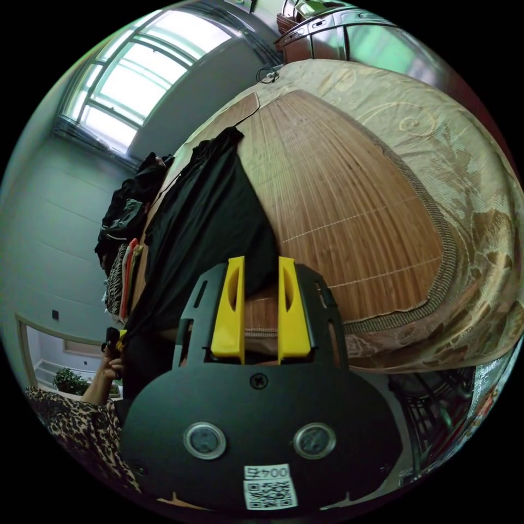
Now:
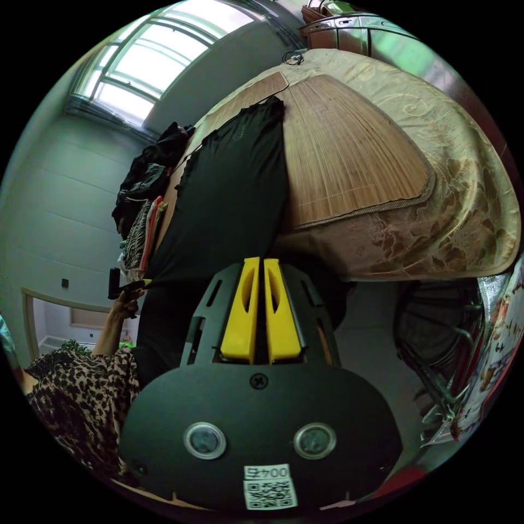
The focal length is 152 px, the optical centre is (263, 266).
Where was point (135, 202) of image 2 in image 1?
[115, 240]
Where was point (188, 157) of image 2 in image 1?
[163, 193]
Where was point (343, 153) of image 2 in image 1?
[312, 214]
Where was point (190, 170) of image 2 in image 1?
[161, 212]
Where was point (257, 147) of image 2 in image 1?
[214, 196]
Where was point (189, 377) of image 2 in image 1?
on the gripper
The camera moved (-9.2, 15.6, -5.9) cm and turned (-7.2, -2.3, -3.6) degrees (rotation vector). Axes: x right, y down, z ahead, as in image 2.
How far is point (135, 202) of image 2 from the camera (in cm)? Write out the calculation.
In image 1: (115, 240)
Lens distortion: too large to triangulate
Depth ~ 107.9 cm
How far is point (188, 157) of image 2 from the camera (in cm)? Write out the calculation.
In image 1: (163, 193)
Lens distortion: too large to triangulate
Depth ~ 94.3 cm
